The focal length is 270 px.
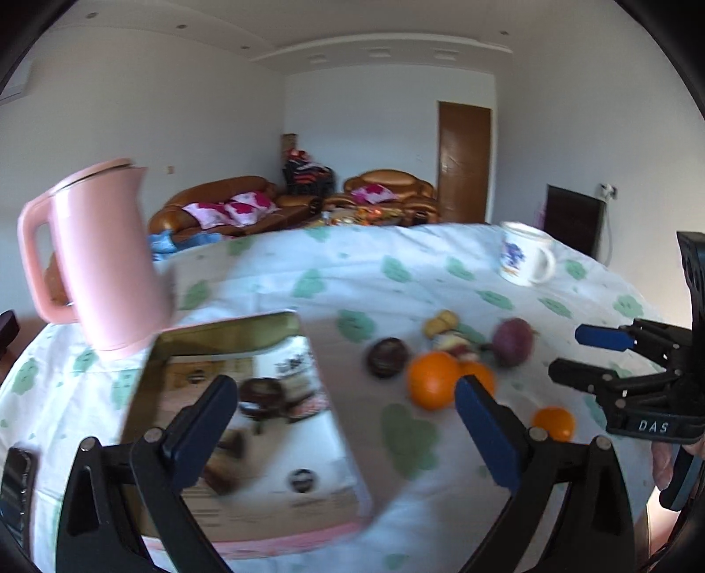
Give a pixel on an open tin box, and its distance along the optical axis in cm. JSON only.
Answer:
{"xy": [247, 419], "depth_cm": 19.1}

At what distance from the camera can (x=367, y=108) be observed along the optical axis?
351.9 cm

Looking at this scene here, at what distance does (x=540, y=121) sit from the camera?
1.845 meters

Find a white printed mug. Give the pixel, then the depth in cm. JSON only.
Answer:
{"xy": [527, 258], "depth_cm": 37.8}

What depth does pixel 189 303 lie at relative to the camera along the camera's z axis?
35.3cm

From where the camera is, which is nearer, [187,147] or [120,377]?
[120,377]

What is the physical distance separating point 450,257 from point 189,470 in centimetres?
48.8

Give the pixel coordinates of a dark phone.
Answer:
(16, 489)

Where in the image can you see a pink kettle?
(102,260)

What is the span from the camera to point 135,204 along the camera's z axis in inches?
9.25

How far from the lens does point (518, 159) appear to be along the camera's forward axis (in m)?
2.591

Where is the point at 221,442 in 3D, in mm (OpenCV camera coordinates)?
(-93, 107, 168)

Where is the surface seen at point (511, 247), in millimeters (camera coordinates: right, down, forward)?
(288, -92, 394)

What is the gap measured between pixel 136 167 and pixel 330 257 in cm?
32.5

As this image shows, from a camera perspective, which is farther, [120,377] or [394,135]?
[394,135]

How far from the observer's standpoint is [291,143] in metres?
4.043

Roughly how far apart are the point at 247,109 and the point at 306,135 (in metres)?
1.231

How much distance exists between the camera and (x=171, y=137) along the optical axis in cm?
200.6

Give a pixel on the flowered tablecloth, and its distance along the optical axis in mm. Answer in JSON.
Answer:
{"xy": [397, 265], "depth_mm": 450}

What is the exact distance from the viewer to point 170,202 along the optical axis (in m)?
2.166

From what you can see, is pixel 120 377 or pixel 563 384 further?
pixel 120 377

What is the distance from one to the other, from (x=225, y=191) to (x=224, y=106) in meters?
1.299
